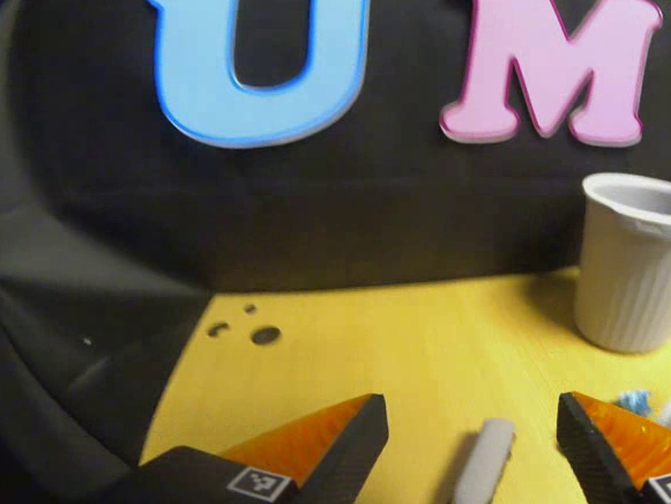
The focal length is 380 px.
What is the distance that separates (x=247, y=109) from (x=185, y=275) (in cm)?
32.2

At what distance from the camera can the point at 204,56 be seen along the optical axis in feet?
1.106

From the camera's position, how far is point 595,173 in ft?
1.290

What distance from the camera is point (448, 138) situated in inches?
15.19

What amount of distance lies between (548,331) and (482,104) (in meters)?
0.369

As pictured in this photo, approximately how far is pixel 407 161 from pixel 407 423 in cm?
33.9

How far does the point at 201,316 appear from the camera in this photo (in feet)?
1.960

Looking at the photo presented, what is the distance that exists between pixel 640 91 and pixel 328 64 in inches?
15.59

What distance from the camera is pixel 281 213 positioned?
18.43 inches

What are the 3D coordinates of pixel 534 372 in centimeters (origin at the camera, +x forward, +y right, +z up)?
(40.3, 24.1, -18.5)

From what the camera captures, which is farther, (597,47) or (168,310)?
(168,310)

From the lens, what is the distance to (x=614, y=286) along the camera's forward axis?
0.342m

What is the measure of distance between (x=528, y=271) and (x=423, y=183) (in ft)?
0.852

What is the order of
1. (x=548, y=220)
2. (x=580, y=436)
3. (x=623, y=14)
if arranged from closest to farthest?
(x=580, y=436)
(x=623, y=14)
(x=548, y=220)

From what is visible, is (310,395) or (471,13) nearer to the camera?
(471,13)

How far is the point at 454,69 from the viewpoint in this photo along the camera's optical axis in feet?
1.094

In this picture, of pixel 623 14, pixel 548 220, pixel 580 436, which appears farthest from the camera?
pixel 548 220

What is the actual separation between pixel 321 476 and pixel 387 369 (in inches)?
14.88

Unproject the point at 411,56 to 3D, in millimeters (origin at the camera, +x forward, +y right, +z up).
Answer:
(330, 63, 230)

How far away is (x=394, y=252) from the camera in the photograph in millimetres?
515

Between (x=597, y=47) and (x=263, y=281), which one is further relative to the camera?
(x=263, y=281)

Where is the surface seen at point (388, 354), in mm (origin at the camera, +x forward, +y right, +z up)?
(470, 63, -153)

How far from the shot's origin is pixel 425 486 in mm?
293
